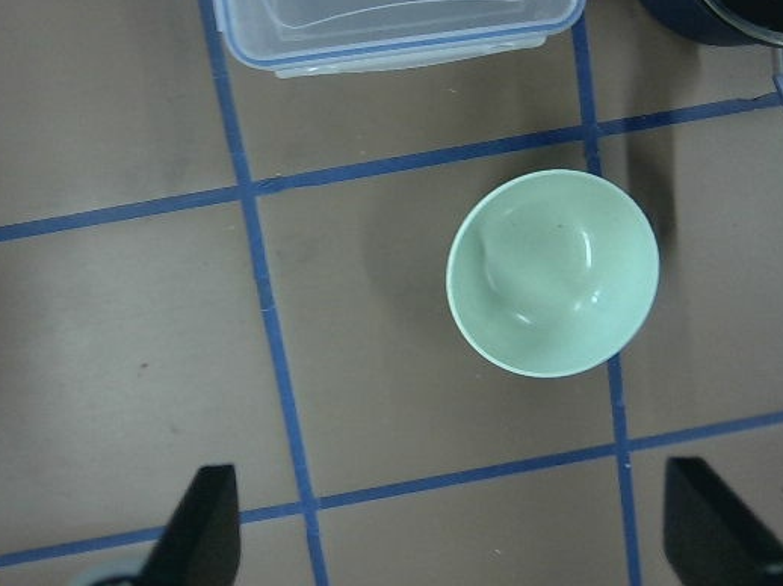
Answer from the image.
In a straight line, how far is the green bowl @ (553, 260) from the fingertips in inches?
approximately 13.5in

